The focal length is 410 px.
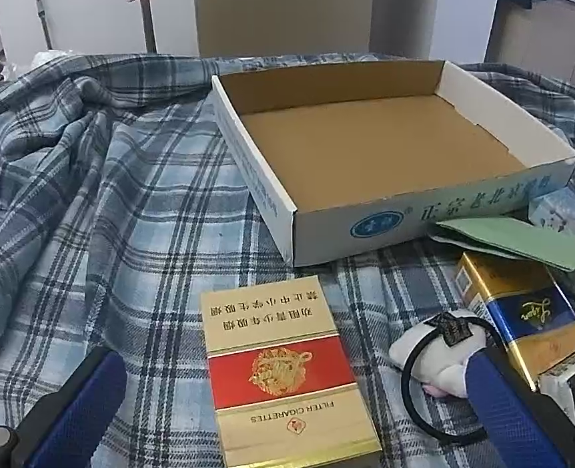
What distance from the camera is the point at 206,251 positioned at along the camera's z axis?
23.1cm

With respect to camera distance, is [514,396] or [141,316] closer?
[514,396]

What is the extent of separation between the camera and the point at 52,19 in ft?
4.333

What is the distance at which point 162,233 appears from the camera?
24.0 centimetres

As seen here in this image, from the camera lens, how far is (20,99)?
295 millimetres

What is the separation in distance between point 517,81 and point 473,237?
0.984ft

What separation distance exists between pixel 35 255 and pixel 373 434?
0.203 m

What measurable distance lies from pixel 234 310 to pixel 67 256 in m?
0.119

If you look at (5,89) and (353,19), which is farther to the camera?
(353,19)

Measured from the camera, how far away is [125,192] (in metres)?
0.253

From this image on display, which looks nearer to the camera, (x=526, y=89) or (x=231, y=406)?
(x=231, y=406)

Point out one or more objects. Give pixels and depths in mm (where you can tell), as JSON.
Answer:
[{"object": "red-and-gold cigarette pack", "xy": [284, 375], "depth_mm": 150}, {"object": "black hair tie", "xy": [437, 355]}, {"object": "open cardboard tray", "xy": [431, 208], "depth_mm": 218}]

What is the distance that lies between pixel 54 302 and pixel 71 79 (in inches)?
8.79

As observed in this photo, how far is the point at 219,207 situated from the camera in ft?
0.853

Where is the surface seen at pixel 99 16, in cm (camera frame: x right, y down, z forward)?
(-76.5, -87.6, 136.5)

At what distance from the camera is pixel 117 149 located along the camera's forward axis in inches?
11.00

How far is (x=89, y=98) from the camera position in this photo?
31.6 centimetres

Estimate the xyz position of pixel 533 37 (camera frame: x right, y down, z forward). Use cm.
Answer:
(91.6, -73.7, 120.3)
